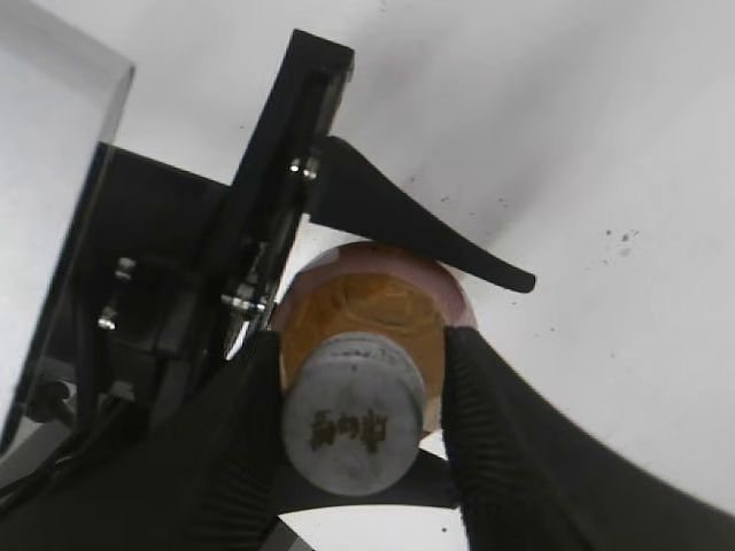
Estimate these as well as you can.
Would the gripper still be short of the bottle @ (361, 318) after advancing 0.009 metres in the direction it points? Yes.
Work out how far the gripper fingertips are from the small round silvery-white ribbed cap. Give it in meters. My estimate: 0.015 metres.
